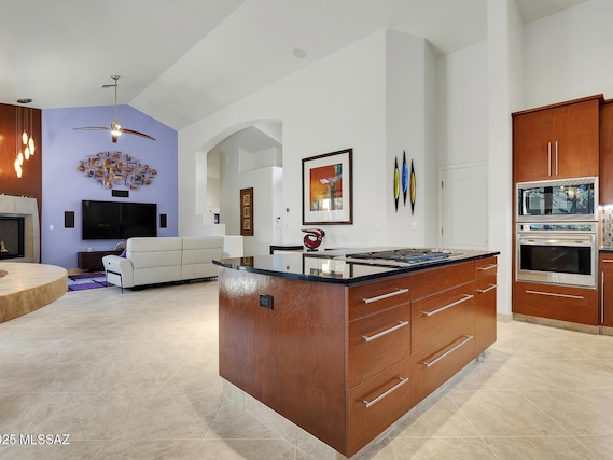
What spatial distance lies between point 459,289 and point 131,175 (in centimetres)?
921

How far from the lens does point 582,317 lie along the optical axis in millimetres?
3369

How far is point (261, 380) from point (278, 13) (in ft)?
16.2

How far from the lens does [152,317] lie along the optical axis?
4220 mm

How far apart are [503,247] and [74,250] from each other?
29.8ft

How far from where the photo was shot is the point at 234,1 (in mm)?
4943

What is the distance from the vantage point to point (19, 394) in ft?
7.59

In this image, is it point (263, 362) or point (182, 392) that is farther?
point (182, 392)

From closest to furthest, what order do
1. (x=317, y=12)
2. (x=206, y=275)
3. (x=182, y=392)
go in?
(x=182, y=392), (x=317, y=12), (x=206, y=275)

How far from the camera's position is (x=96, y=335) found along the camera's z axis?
356 cm

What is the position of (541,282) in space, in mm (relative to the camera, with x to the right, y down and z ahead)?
(2512, 564, 3607)

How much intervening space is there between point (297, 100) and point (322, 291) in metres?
5.27

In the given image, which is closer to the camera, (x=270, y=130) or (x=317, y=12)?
(x=317, y=12)

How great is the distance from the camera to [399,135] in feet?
15.9

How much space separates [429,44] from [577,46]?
1.85m

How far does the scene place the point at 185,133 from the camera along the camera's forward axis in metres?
9.75

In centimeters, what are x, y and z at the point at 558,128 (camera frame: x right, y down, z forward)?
(262, -105, 350)

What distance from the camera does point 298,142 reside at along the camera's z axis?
610 centimetres

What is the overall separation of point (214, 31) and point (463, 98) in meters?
4.08

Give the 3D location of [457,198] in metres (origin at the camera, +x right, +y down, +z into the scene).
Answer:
(2.29, -0.47, 5.18)

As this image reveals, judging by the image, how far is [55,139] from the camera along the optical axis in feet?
27.4

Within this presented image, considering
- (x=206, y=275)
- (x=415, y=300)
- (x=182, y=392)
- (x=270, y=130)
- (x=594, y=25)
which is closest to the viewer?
(x=415, y=300)

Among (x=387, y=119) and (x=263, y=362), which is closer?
(x=263, y=362)
